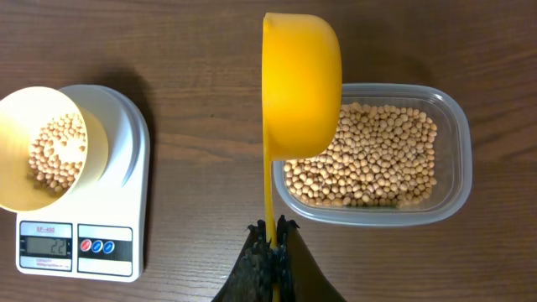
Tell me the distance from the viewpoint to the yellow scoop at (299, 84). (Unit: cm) The depth is 10.2 cm.
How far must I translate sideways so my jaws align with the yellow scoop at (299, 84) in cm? Best guess: 1.3 cm right.
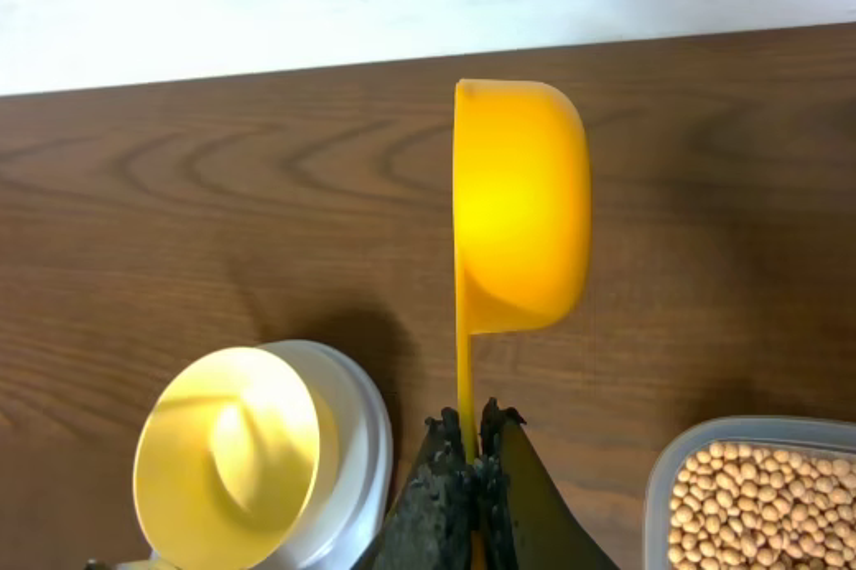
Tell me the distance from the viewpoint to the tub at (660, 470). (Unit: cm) The depth is 24.4 cm.
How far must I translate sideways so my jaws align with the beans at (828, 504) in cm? Best guess: 16.5 cm right.
